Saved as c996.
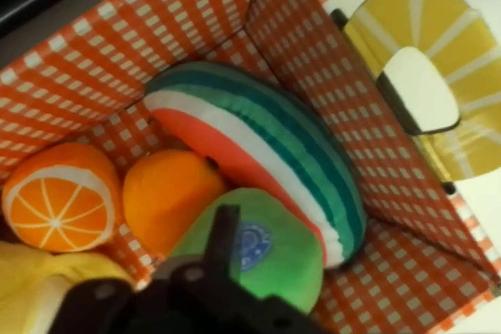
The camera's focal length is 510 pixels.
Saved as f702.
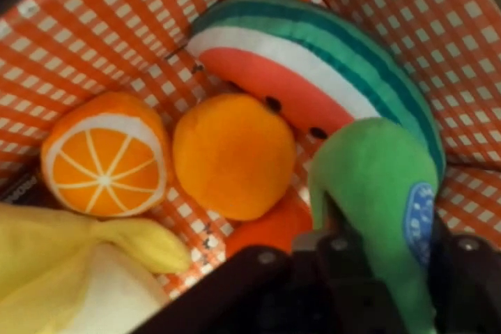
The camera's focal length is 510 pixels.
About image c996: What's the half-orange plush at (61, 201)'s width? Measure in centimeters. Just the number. 5.4
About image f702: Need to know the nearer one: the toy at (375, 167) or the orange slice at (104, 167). toy
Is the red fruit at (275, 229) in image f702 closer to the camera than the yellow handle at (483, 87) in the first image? no
